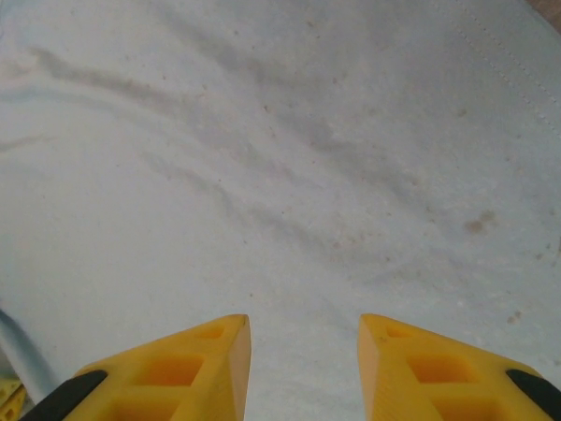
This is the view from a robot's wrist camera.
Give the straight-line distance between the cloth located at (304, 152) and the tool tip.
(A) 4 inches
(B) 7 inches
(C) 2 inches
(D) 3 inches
A
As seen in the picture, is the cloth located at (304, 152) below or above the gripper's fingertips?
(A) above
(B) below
A
